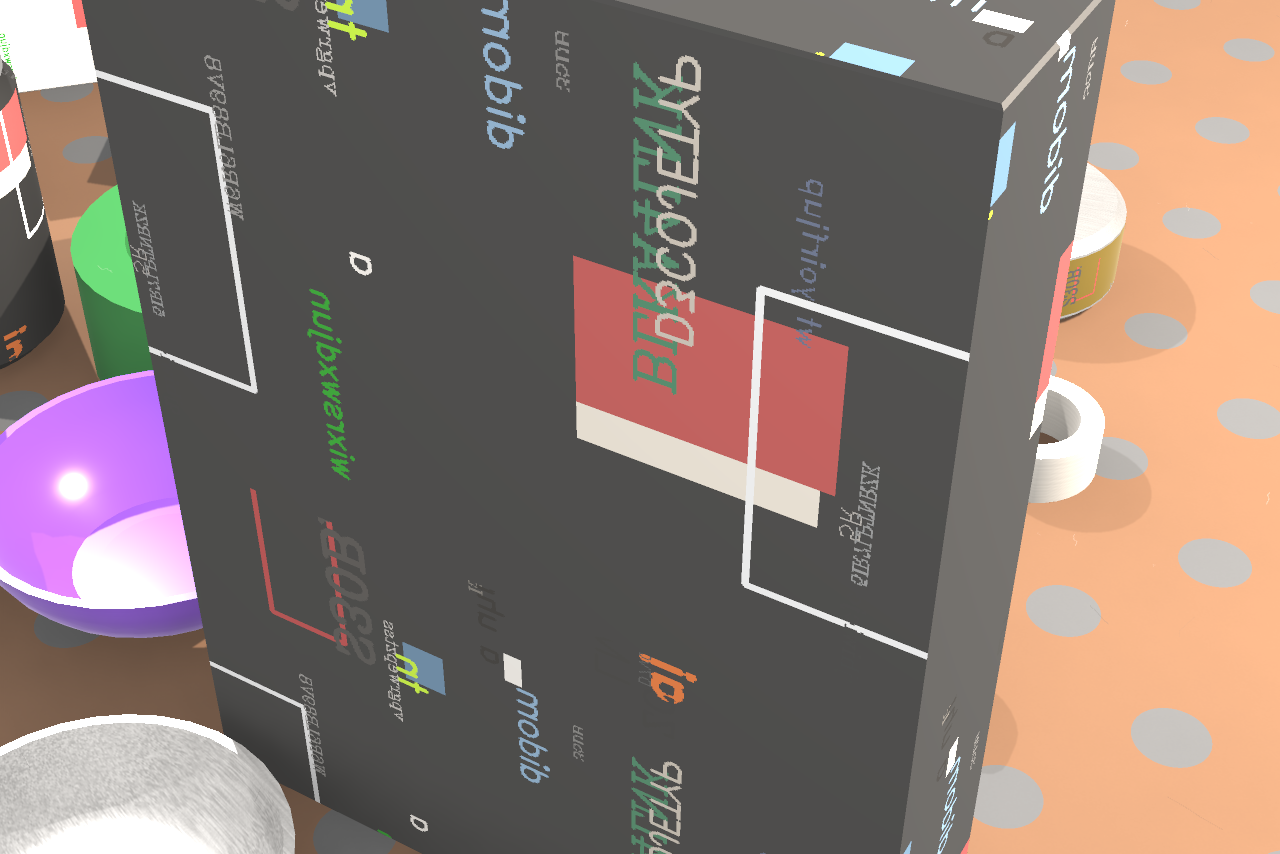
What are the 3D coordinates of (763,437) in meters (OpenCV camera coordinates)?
(0.024, 0.002, 0.368)

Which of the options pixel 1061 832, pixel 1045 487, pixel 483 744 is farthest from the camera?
pixel 1045 487

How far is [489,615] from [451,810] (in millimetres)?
81

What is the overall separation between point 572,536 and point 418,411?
44 millimetres

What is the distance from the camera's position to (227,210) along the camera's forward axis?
1.357 ft

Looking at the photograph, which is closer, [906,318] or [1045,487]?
[906,318]

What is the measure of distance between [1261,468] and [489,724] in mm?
316

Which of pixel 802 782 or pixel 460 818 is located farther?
pixel 460 818

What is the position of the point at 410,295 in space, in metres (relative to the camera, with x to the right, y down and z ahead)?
(-0.048, -0.027, 0.398)

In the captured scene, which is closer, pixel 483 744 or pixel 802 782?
pixel 802 782

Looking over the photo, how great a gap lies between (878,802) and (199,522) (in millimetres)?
190

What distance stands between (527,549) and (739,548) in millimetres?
58

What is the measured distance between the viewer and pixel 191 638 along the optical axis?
1.925 ft

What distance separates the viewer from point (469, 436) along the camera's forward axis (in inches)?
16.27

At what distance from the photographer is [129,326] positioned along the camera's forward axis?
0.646 m

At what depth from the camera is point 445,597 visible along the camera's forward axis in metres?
0.450

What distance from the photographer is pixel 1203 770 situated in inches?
21.54

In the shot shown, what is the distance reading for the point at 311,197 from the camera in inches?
15.63

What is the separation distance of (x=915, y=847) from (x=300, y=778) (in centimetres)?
18.9

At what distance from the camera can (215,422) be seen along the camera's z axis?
1.508 ft

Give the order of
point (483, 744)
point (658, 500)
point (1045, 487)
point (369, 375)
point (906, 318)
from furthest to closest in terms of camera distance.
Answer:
point (1045, 487) > point (483, 744) > point (369, 375) > point (658, 500) > point (906, 318)

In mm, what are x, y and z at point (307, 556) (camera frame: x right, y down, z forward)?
(-82, 32, 471)

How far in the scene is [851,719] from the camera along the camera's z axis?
1.311ft
